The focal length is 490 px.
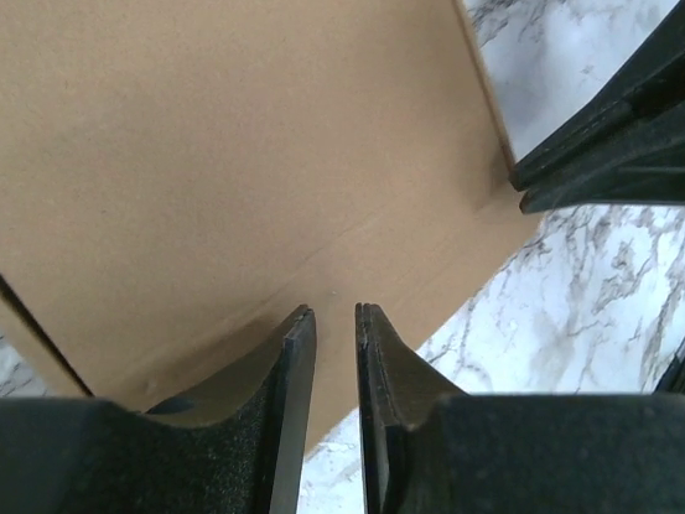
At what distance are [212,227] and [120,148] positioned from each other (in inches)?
1.30

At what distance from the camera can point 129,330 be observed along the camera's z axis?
0.136m

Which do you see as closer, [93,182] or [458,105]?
[93,182]

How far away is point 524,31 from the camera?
0.917 ft

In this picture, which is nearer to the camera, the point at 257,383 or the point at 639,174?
the point at 257,383

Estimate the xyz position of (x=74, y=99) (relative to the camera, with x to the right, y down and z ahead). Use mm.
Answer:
(-70, -41, 127)

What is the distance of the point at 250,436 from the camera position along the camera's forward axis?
66mm

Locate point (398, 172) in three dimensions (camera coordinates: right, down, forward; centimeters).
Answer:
(2.2, -3.3, 18.7)

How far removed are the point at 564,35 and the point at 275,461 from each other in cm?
32.0

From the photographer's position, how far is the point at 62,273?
12.8 cm

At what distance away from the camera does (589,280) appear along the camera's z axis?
1.065ft

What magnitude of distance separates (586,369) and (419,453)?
33.1cm

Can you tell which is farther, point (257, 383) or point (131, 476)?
point (257, 383)

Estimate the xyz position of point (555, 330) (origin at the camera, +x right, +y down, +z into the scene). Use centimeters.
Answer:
(13.6, 4.7, 30.5)

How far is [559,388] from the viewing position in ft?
1.013

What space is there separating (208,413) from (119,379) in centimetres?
8.0

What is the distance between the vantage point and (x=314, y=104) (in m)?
0.166

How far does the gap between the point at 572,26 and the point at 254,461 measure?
0.340 meters

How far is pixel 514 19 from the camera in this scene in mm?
274

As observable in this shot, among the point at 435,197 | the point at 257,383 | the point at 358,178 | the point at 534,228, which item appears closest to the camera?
the point at 257,383

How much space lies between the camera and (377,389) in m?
0.085

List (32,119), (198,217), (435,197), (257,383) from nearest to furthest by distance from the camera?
(257,383)
(32,119)
(198,217)
(435,197)

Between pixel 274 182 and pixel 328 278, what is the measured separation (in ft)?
0.124
